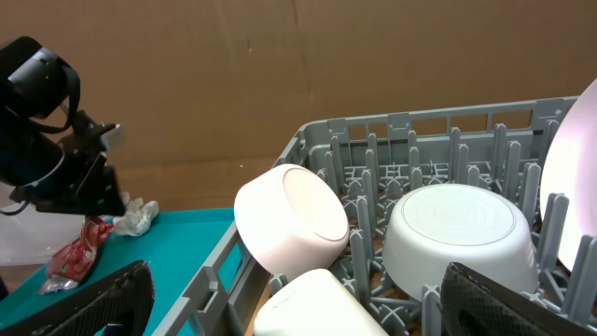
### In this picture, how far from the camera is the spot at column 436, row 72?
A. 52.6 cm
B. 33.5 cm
A. 52.6 cm

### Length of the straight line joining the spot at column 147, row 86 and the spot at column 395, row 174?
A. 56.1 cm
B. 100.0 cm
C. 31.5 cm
A. 56.1 cm

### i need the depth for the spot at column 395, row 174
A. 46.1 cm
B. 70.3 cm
A. 46.1 cm

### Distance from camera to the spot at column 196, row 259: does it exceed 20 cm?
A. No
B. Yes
B. Yes

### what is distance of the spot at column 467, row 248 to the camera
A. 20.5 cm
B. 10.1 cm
A. 20.5 cm

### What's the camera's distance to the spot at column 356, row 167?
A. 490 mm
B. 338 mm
A. 490 mm

